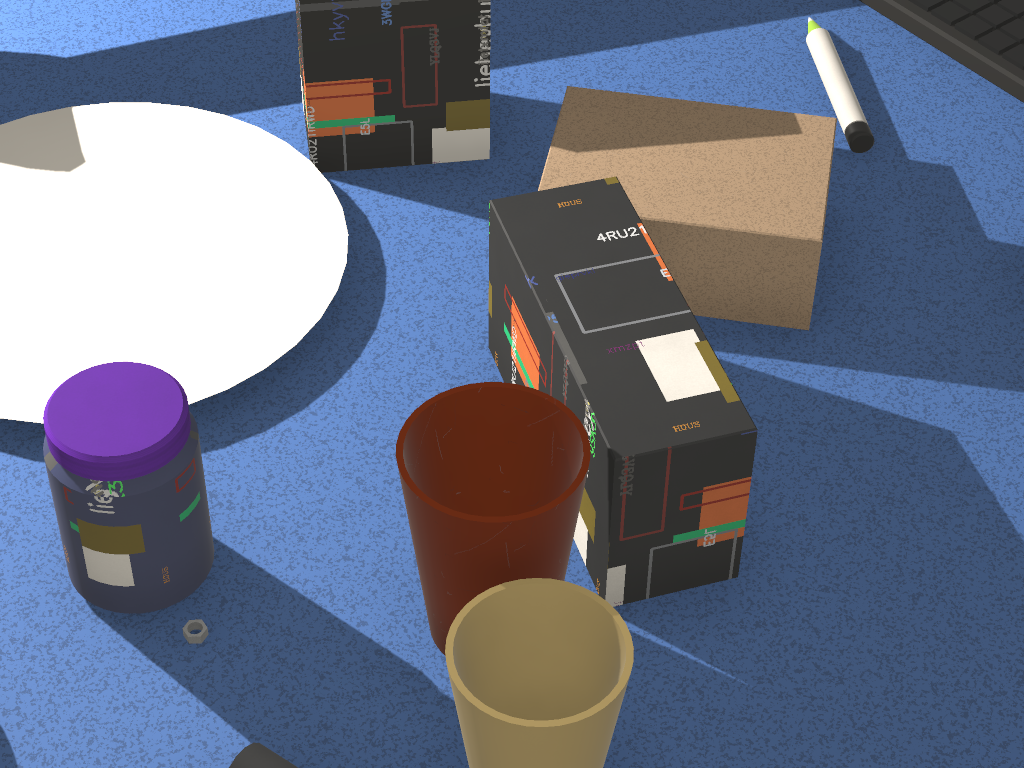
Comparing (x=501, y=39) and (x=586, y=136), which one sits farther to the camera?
(x=501, y=39)

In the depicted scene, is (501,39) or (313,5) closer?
(313,5)

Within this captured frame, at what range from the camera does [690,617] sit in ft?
3.045

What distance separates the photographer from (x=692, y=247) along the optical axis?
1.041m

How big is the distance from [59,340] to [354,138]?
0.205 metres

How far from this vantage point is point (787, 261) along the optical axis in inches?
40.79

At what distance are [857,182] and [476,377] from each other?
0.870 ft

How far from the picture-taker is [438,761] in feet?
2.856

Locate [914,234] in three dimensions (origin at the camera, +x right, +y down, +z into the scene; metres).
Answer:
(0.219, -0.081, 1.123)

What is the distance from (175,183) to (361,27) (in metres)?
0.141

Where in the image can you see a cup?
(538, 675)

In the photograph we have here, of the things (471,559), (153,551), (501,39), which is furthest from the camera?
(501,39)

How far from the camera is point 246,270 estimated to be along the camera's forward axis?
1.088 m

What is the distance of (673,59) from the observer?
48.72 inches

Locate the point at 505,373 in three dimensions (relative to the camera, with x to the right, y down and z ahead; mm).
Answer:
(-3, -5, 1028)

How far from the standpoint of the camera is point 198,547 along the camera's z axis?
916 millimetres

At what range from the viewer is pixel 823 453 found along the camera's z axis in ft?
3.290

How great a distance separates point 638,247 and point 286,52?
364 millimetres
